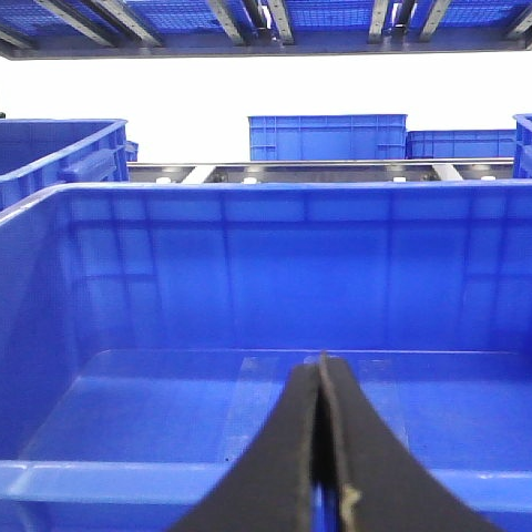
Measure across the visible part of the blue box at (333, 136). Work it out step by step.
Real span ≈ 42.0 cm
Opposite edges: (251, 138), (405, 136)
Span in pixels = √((405 − 251)² + (138 − 136)²) = 154 px
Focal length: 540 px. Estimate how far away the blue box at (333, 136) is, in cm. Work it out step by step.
Depth = focal length × real span ÷ span in pixels = 540 × 42.0 ÷ 154 = 147.3 cm
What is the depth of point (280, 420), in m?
0.09
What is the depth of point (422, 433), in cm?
41.4
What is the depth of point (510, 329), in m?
0.49
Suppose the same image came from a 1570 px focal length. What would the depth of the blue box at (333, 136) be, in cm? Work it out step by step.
Depth = focal length × real span ÷ span in pixels = 1570 × 42.0 ÷ 154 = 428.2 cm
